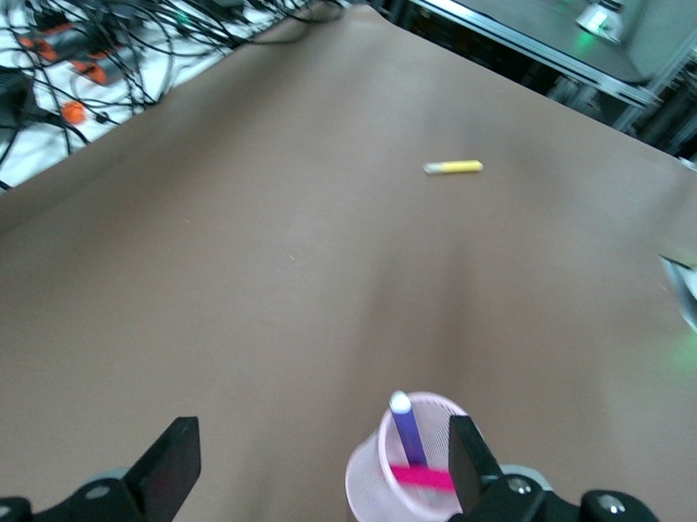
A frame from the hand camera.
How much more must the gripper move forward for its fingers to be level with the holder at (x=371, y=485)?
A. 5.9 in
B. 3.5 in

A

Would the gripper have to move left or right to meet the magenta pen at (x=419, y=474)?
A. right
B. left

A

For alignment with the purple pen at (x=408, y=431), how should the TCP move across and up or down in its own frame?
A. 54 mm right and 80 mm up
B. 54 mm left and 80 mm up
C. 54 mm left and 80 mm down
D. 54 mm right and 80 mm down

D

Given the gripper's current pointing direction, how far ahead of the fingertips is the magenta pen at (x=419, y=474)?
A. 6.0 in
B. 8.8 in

A

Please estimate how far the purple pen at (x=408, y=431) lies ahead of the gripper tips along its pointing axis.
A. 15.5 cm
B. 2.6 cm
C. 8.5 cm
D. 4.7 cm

A

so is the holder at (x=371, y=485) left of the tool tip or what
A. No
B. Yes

A

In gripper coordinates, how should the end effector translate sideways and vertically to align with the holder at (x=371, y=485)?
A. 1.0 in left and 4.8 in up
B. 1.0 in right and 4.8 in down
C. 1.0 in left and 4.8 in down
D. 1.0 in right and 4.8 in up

B

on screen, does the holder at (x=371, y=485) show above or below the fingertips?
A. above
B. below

B

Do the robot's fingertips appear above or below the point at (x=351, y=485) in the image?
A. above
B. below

A

